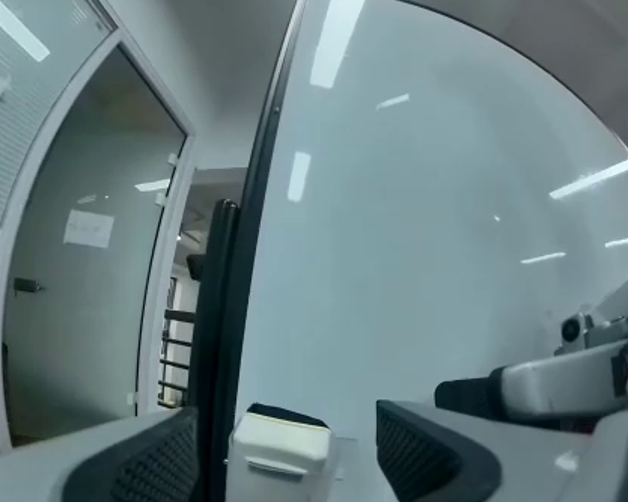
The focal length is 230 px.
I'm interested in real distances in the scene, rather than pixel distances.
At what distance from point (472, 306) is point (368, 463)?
16.9 cm

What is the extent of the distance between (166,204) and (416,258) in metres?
1.676

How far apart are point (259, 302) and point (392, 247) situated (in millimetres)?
120

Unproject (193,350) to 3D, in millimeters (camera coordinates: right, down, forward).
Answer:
(-90, 72, 143)

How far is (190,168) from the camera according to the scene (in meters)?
1.574

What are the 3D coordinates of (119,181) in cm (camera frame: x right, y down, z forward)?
(-110.2, -46.5, 106.2)

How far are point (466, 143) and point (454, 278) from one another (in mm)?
163

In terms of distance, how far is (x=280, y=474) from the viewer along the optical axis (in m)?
0.081

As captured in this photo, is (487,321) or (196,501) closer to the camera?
(196,501)

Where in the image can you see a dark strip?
(285, 413)

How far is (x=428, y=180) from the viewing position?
0.219 m

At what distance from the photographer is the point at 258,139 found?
0.689 feet

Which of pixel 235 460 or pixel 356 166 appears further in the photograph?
pixel 356 166

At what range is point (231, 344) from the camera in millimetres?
154

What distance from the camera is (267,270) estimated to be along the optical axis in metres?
0.178

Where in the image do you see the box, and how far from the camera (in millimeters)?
(279, 486), 79 millimeters

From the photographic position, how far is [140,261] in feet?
4.048

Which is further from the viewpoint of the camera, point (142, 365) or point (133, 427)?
point (142, 365)

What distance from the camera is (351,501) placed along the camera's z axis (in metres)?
0.128
